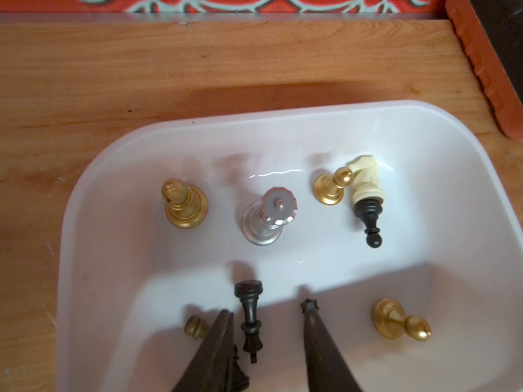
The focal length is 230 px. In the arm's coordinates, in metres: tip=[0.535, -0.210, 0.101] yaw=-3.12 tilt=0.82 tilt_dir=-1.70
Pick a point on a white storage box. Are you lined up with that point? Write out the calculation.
White storage box: at (326, 130)
Spot straight below the gripper: (252, 303)
Error right in the image ≈ 0.044 m
Error up in the image ≈ 0.101 m
Image right, in the arm's axes = (cos(yaw), sin(yaw)) = (cos(-3.12), sin(-3.12)) = (-1.000, -0.022)
Image up, in the arm's axes = (-sin(yaw), cos(yaw)) = (0.022, -1.000)
Move = error right × image right + error up × image up = 0.044 × (-1.000, -0.022) + 0.101 × (0.022, -1.000) = (-0.042, -0.102) m
New position = tip + move = (0.535, -0.210) + (-0.042, -0.102) = (0.493, -0.312) m
Length of the move = √((-0.042)² + (-0.102)²) = 0.110 m
Lined up (within 0.02 m)? 0.110 ≥ 0.02, so no
